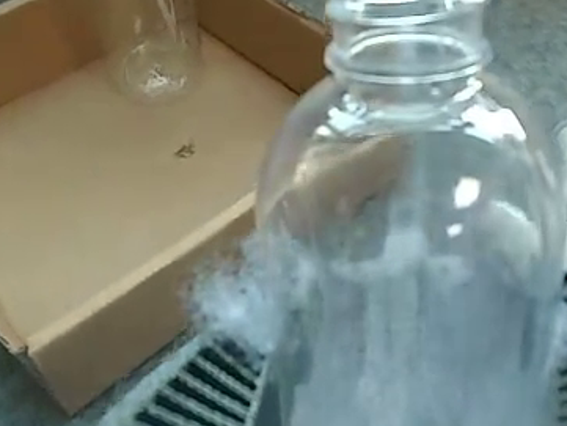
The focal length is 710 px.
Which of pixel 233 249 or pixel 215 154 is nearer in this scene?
pixel 233 249

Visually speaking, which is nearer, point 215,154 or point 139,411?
point 139,411

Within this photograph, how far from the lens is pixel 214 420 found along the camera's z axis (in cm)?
10.0

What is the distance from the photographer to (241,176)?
0.290 m

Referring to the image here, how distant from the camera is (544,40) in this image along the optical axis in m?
0.338

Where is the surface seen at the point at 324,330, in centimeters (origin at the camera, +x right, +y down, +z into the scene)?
(0.6, 1.8, 10.7)

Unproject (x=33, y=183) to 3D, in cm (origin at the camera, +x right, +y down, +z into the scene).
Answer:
(-9.9, -1.2, 29.5)

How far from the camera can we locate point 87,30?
0.328 metres

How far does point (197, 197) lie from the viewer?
11.21 inches

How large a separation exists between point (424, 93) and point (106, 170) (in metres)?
0.219

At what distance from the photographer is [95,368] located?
220 millimetres

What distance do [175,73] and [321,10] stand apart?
0.090 meters

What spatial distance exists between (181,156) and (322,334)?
0.669ft

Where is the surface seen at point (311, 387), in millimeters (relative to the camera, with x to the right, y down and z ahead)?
(4, 27, 109)

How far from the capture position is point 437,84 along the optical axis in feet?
0.325

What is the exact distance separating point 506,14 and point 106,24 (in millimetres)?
196

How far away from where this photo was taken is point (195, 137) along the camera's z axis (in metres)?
0.307

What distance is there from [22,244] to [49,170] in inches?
1.49

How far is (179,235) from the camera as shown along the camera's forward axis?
273 mm

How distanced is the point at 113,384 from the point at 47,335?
0.136ft

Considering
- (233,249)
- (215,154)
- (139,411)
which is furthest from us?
(215,154)

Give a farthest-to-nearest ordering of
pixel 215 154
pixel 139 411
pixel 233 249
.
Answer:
pixel 215 154 > pixel 233 249 > pixel 139 411
